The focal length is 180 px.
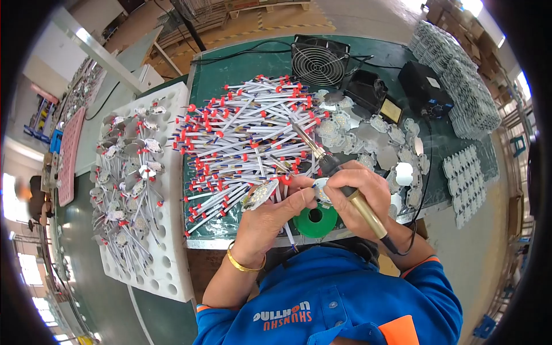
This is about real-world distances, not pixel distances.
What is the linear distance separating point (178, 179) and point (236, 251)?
24.7cm

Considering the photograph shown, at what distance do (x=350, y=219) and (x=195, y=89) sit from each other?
492mm

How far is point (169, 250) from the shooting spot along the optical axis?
304 mm

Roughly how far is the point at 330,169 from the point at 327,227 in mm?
111

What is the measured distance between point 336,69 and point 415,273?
431mm

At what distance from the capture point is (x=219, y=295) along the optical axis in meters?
0.230

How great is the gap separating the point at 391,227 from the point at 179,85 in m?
0.575

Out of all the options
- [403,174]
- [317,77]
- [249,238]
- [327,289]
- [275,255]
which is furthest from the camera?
[275,255]

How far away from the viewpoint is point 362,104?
352 mm

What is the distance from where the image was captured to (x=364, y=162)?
333mm

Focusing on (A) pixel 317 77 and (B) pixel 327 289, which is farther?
(A) pixel 317 77

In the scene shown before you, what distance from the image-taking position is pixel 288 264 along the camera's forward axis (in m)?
0.379

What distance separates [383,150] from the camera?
0.312m

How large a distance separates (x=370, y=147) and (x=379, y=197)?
0.202 meters

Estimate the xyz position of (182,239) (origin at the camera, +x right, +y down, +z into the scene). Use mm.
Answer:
(-201, 144, 341)

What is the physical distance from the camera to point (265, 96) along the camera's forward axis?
0.319m

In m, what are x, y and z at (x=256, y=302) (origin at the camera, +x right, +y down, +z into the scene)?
(-0.026, 0.211, 0.236)

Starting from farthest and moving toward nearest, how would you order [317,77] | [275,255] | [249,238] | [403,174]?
[275,255]
[317,77]
[403,174]
[249,238]

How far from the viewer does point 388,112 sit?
0.330 meters

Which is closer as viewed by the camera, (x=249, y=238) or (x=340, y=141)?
(x=249, y=238)

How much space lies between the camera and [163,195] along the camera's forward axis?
0.331 metres

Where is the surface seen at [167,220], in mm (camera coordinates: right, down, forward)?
(-222, 95, 316)
